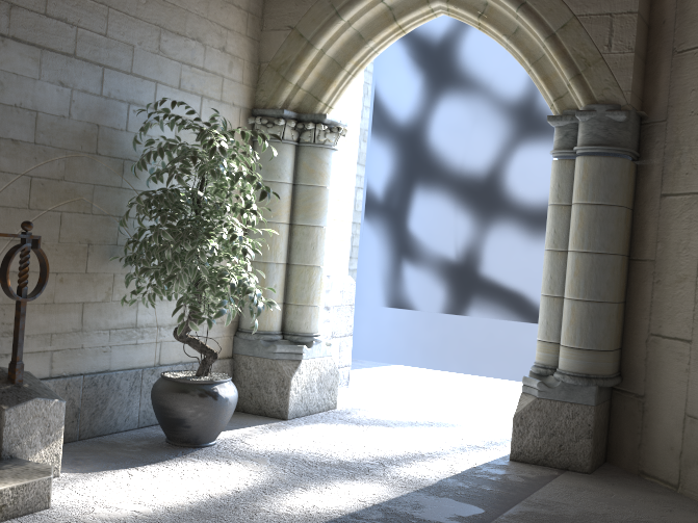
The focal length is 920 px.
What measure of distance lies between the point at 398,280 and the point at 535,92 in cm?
169

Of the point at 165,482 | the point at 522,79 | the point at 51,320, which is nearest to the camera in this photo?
the point at 165,482

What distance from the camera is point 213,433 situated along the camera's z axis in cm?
431

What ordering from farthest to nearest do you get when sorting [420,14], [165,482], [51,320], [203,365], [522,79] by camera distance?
[522,79]
[420,14]
[203,365]
[51,320]
[165,482]

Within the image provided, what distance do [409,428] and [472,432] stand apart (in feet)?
1.21

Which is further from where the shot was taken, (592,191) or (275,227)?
(275,227)

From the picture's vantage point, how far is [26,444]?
11.3 feet

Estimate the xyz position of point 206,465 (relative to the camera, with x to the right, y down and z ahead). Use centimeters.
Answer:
(-61, 88, 397)

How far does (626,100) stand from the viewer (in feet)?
14.2

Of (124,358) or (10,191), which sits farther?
(124,358)

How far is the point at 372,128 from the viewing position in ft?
23.2

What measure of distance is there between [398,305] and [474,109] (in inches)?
61.0

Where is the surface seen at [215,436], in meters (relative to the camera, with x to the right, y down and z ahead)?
(-0.62, 0.82, 4.34)

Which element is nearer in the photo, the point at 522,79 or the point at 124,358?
the point at 124,358

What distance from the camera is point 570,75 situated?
4.47 m

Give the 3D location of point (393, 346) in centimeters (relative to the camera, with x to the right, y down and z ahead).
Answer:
(57, 107, 1159)

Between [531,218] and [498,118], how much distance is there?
30.3 inches

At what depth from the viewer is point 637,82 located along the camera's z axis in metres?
4.44

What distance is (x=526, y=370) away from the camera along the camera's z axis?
10779 mm

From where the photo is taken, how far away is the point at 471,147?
6678 mm

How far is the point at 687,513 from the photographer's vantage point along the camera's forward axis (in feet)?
12.4

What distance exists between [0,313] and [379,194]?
145 inches

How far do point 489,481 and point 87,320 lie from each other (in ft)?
6.44
